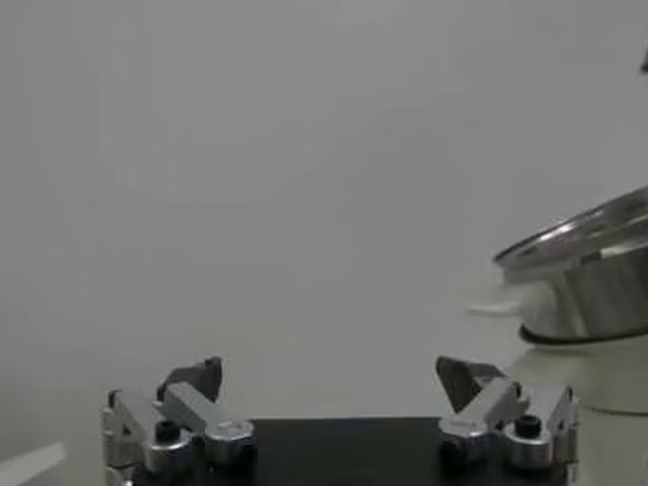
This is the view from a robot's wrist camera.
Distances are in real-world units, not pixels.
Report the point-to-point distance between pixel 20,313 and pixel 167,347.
21.4 cm
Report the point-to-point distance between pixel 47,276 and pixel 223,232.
25.7 cm
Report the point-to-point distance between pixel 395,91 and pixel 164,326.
44.4 cm
